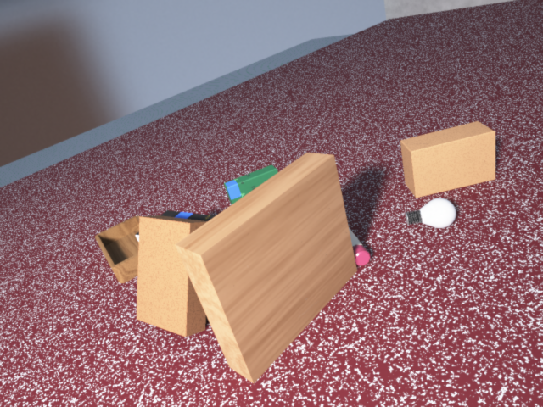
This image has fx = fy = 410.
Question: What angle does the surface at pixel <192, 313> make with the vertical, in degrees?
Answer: 0

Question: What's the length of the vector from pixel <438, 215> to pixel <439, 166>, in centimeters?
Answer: 7

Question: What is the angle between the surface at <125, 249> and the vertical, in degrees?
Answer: 90

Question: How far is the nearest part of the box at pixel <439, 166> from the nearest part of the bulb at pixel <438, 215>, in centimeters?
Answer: 4

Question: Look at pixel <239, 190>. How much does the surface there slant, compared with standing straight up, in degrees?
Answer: 0

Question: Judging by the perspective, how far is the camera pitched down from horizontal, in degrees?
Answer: 27

